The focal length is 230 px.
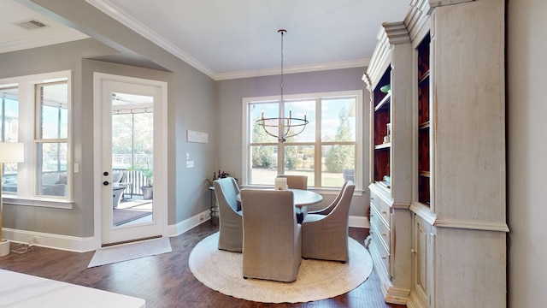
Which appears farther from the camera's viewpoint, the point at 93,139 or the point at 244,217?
the point at 93,139

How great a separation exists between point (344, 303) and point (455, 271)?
0.96 m

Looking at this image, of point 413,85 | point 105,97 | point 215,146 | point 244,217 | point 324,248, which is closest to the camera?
point 413,85

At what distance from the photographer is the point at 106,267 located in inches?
101

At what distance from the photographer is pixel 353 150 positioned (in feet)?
13.5

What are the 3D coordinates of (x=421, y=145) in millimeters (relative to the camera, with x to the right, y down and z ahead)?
(1274, -77, 1946)

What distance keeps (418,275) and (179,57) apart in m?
4.11

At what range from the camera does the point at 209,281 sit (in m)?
2.30

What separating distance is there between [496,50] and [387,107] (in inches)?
66.1

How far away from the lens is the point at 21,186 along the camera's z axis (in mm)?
3254

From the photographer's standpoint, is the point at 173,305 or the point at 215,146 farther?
the point at 215,146

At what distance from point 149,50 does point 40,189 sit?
2524 millimetres

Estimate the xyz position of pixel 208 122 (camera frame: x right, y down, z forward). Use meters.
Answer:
(-1.30, -0.62, 4.49)

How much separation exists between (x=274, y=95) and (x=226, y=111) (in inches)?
42.2

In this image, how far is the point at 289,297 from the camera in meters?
2.05

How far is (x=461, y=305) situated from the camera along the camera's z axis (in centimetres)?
140

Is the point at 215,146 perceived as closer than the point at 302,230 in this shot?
No

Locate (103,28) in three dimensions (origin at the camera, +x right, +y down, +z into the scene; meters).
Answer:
(-1.83, -1.35, 2.45)

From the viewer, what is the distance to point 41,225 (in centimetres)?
316

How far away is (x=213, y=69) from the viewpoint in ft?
14.5

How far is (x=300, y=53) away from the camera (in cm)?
367

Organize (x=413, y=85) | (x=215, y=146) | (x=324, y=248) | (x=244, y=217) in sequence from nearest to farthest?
1. (x=413, y=85)
2. (x=244, y=217)
3. (x=324, y=248)
4. (x=215, y=146)

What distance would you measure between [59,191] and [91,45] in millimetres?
2036
